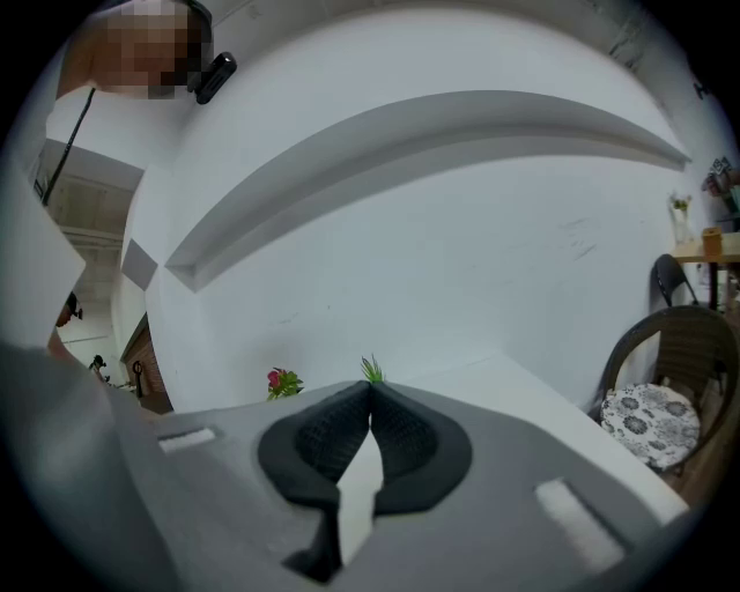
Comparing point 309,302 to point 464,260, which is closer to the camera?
point 464,260

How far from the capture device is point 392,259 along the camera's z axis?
48.8 centimetres

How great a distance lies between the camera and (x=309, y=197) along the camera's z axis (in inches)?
21.08

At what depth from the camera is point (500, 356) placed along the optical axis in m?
0.423

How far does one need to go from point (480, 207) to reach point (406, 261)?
0.278 m

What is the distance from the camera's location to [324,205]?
20.68 inches

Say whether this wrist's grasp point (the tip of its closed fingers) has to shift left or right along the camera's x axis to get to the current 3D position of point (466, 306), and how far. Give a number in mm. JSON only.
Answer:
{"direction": "right", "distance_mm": 271}

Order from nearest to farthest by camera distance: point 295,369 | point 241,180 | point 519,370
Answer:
point 519,370, point 241,180, point 295,369

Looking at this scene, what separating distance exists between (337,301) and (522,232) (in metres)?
0.600

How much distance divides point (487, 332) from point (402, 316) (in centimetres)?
25.1

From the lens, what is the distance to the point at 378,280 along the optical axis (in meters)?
0.498

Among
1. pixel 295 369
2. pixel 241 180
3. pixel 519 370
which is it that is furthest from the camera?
pixel 295 369

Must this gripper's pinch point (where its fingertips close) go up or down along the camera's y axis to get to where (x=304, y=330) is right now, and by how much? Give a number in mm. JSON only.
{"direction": "down", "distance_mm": 64}

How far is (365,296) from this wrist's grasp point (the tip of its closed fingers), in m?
0.403

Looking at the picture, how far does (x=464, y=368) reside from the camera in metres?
0.444

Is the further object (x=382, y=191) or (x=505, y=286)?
(x=382, y=191)

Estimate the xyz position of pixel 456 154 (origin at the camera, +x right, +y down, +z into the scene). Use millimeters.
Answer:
(268, -448, 436)

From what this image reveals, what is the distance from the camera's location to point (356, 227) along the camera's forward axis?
19.93 inches

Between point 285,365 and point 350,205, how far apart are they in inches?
23.60

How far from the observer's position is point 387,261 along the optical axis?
491mm

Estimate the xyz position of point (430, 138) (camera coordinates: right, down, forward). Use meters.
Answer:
(0.195, -0.520, 0.448)

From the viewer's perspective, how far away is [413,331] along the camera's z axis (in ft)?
1.583

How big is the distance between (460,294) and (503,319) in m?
0.152

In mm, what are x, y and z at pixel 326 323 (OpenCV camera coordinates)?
(-142, 89, 534)

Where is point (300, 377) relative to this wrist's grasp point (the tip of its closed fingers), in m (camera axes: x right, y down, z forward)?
(-0.248, 0.242, 0.456)

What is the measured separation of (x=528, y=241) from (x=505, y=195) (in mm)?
153

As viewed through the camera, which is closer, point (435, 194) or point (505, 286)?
point (505, 286)
